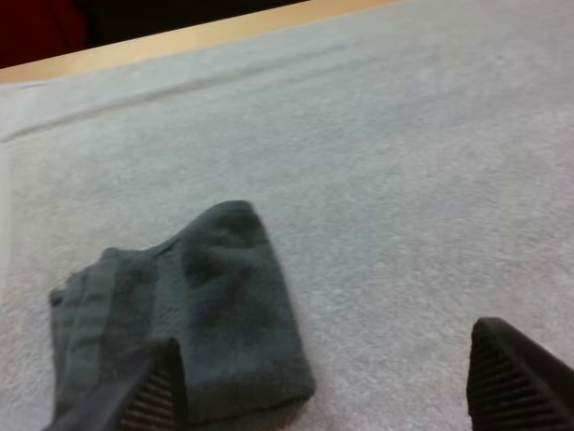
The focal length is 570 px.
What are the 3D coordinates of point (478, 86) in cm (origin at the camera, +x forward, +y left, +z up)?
(49.0, -16.5, 11.1)

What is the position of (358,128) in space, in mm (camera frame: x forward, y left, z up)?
(471, -59, 72)

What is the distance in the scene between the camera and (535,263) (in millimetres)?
347

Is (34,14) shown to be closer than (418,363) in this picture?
No

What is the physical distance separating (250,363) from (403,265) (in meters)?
0.12

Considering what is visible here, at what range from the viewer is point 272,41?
1.971 ft

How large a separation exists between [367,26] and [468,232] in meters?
0.30

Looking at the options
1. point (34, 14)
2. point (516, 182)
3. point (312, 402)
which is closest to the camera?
point (312, 402)

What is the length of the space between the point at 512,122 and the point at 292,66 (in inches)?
8.54

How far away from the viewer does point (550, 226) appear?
14.42 inches

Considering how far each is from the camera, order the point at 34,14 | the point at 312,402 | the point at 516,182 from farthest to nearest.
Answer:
1. the point at 34,14
2. the point at 516,182
3. the point at 312,402

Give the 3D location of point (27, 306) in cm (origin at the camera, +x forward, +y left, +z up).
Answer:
(38.8, 17.4, -6.1)

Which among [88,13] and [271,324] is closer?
[271,324]

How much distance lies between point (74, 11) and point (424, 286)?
0.94m

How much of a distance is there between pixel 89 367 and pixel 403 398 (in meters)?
0.17

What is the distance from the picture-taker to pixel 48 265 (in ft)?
1.35

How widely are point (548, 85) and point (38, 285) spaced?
0.43 meters

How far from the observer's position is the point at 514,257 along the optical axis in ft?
1.16

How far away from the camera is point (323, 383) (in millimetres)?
311

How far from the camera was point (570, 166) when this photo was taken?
40.3 centimetres

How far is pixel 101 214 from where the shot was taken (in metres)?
0.44

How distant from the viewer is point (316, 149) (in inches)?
18.09
